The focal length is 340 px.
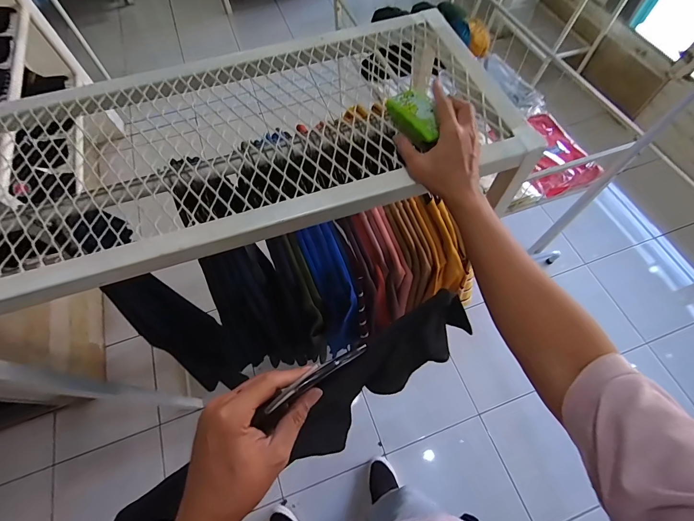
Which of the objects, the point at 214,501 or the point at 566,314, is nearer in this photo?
the point at 214,501

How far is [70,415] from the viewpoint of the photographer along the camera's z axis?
1.382m

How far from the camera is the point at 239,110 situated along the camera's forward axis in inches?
22.46

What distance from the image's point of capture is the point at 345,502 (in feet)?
4.039

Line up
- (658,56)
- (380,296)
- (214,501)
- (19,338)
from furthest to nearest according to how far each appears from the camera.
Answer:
(658,56) → (19,338) → (380,296) → (214,501)

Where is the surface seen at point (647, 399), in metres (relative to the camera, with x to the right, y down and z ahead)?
(0.238, 0.110, 0.268)

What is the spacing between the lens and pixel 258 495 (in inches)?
10.78

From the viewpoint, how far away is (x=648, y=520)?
0.237m

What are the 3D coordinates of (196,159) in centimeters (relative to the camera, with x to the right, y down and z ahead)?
(-23.4, -15.7, 52.8)

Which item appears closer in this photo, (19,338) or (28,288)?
(28,288)

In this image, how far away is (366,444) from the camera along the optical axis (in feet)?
4.355

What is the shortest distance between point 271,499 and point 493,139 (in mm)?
1365

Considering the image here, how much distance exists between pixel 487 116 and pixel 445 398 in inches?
46.90

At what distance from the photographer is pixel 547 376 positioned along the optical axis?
0.333 metres

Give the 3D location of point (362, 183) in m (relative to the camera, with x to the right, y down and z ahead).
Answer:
(0.023, -0.112, 0.494)

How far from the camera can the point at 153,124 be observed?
560 millimetres

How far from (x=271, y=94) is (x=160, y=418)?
1.397 meters

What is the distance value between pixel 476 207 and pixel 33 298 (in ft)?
1.903

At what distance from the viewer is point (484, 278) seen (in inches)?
15.65

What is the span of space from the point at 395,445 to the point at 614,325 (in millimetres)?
1176

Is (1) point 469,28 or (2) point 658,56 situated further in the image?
(2) point 658,56

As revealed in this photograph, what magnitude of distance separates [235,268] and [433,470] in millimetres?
1202

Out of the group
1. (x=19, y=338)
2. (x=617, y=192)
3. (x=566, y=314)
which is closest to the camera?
(x=566, y=314)
